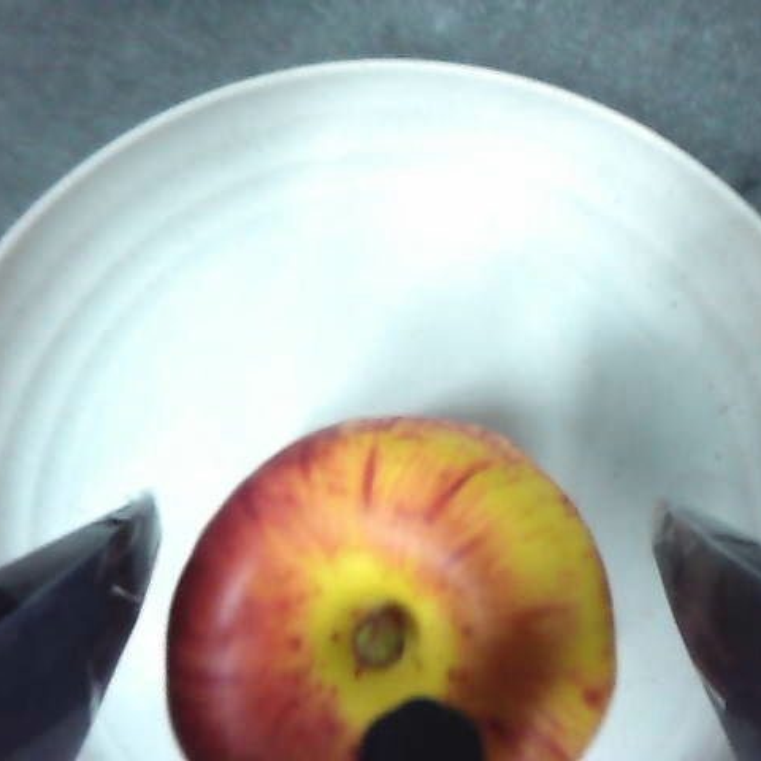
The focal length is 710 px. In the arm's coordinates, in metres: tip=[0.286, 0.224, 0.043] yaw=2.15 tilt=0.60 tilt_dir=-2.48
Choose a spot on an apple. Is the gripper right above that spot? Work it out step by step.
Apple: at (395, 562)
Spot straight below the gripper: (410, 516)
Error right in the picture ≈ 0.000 m
Error up in the picture ≈ -0.007 m
Picture right, in the arm's axes = (cos(yaw), sin(yaw)) = (cos(2.15), sin(2.15)) = (-0.547, 0.837)
Picture up, in the arm's axes = (-sin(yaw), cos(yaw)) = (-0.837, -0.547)
Move = error right × picture right + error up × picture up = 0.000 × (-0.547, 0.837) + (-0.007) × (-0.837, -0.547) = (0.006, 0.004) m
Goal = tip + move = (0.286, 0.224) + (0.006, 0.004) = (0.292, 0.228) m
Distance to move = √(0.006² + 0.004²) = 0.007 m
Lined up (within 0.02 m)? 0.007 < 0.02, so yes
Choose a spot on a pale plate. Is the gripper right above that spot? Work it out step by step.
Pale plate: at (314, 246)
Spot straight below the gripper: (410, 516)
Error right in the picture ≈ -0.024 m
Error up in the picture ≈ 0.065 m
Picture right, in the arm's axes = (cos(yaw), sin(yaw)) = (cos(2.15), sin(2.15)) = (-0.547, 0.837)
Picture up, in the arm's axes = (-sin(yaw), cos(yaw)) = (-0.837, -0.547)
Move = error right × picture right + error up × picture up = -0.024 × (-0.547, 0.837) + 0.065 × (-0.837, -0.547) = (-0.041, -0.056) m
Goal = tip + move = (0.286, 0.224) + (-0.041, -0.056) = (0.245, 0.168) m
Distance to move = √((-0.041)² + (-0.056)²) = 0.069 m
Lined up (within 0.02 m)? 0.069 ≥ 0.02, so no
